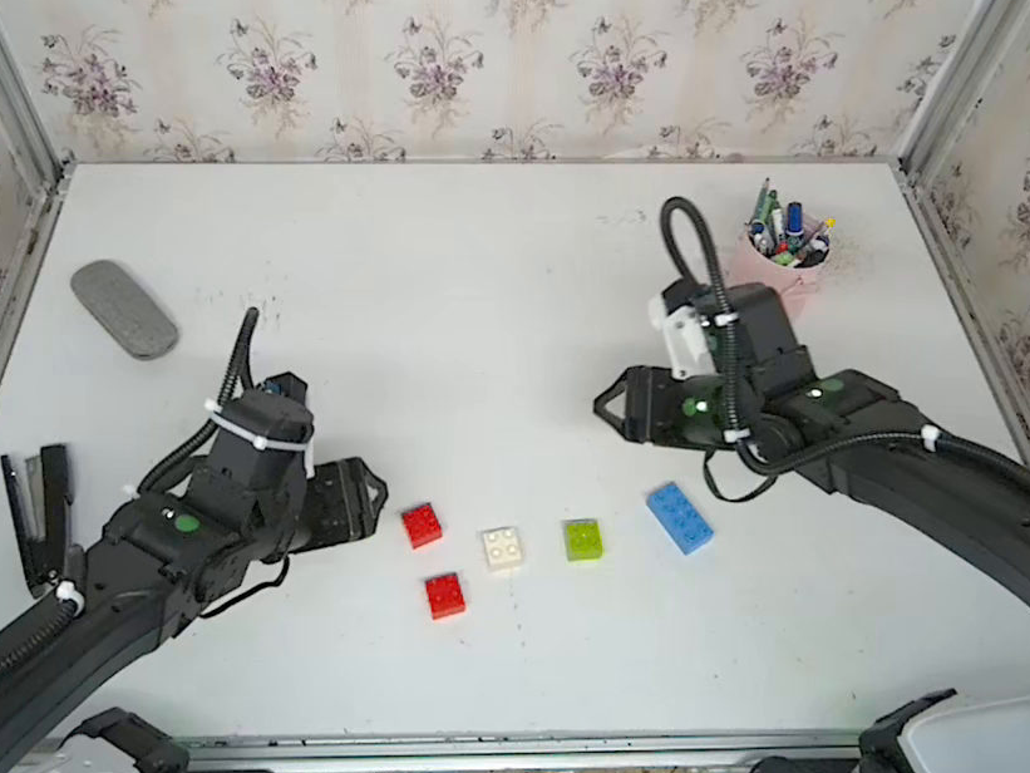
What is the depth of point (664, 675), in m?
0.82
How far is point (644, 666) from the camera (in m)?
0.82
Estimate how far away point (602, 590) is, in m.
0.87
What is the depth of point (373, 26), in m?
1.11
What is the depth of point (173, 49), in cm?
112.9
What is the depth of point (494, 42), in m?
1.13
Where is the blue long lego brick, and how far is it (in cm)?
(688, 527), 89.5 cm
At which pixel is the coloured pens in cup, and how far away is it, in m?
(778, 230), 1.026 m
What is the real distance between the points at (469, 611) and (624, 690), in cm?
15.2
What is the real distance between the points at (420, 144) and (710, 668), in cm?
71.3
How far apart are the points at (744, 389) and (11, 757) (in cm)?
51.5
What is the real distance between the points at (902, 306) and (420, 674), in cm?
69.2
